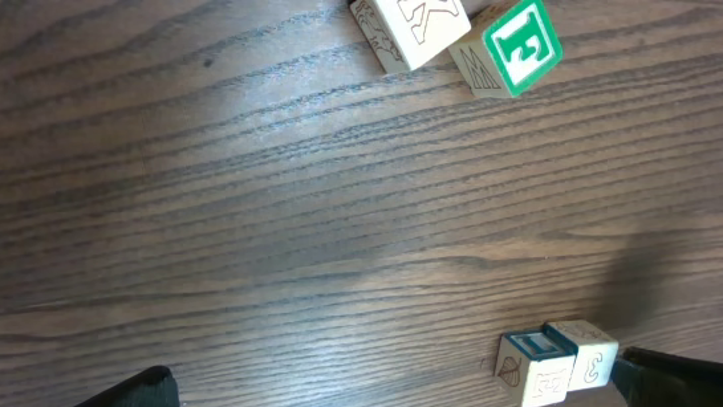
Would nudging the camera rightward bring the pale block at (576, 333) closer to the middle of the view? Answer: yes
Answer false or true: in the wrist camera view, the gripper is to the left of the pale wooden letter cube at (535, 362). Answer: true
